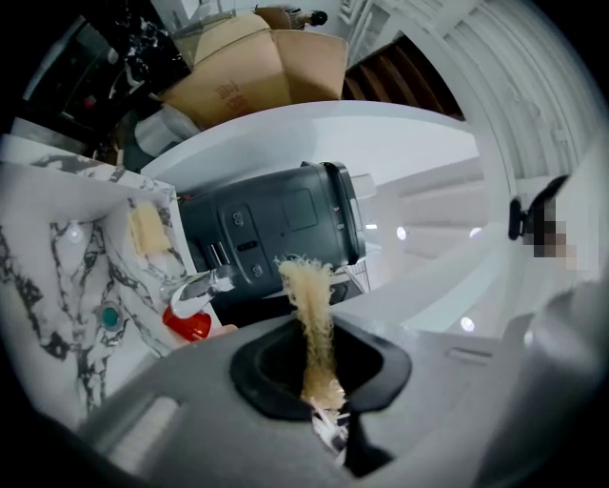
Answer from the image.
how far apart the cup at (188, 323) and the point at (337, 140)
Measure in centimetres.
I get 99.6 centimetres.
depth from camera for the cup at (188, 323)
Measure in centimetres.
Its depth is about 20.6 centimetres.
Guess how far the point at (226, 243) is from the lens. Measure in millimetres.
Roughly 569 millimetres from the viewpoint.
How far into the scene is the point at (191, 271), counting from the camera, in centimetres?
It's 27.5 centimetres away.
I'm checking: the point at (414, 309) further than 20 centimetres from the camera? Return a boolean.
true
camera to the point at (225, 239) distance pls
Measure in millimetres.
The camera is 566 millimetres from the point at (225, 239).
